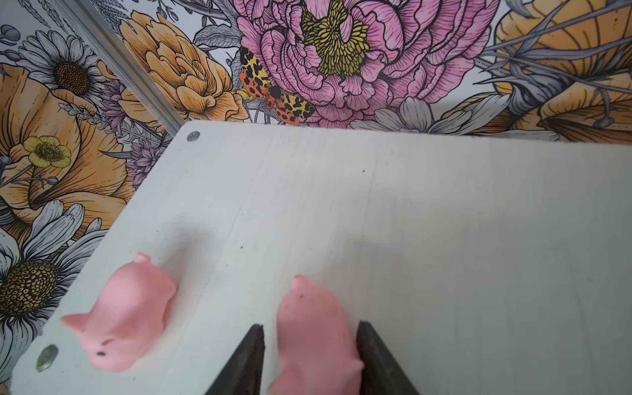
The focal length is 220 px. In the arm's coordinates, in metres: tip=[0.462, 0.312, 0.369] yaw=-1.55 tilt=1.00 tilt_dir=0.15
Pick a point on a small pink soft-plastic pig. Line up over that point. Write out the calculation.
Small pink soft-plastic pig: at (121, 327)
Going straight down, the gripper lands at: (311, 336)
Gap right in the picture ≈ -0.081 m
Gap up in the picture ≈ 0.004 m
Picture right, in the arm's axes = (cos(yaw), sin(yaw)) = (cos(-1.55), sin(-1.55)) = (0.021, -1.000)
Picture up, in the arm's axes = (-sin(yaw), cos(yaw)) = (1.000, 0.021)
Move = gap right × picture right + gap up × picture up = -0.081 × (0.021, -1.000) + 0.004 × (1.000, 0.021) = (0.002, 0.081) m
Target = tip + move = (0.462, 0.312) + (0.002, 0.081) = (0.464, 0.393) m
Distance to move = √(0.002² + 0.081²) = 0.081 m
Lined up already (within 0.02 m)? 0.081 ≥ 0.02, so no
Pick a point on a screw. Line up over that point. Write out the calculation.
Screw: at (51, 353)
Going straight down, the gripper lands at: (311, 336)
Gap right in the picture ≈ -0.150 m
Gap up in the picture ≈ -0.006 m
Picture right, in the arm's axes = (cos(yaw), sin(yaw)) = (cos(-1.55), sin(-1.55)) = (0.021, -1.000)
Picture up, in the arm's axes = (-sin(yaw), cos(yaw)) = (1.000, 0.021)
Move = gap right × picture right + gap up × picture up = -0.150 × (0.021, -1.000) + (-0.006) × (1.000, 0.021) = (-0.009, 0.150) m
Target = tip + move = (0.462, 0.312) + (-0.009, 0.150) = (0.453, 0.462) m
Distance to move = √((-0.009)² + 0.150²) = 0.150 m
Lined up already (within 0.02 m)? 0.150 ≥ 0.02, so no
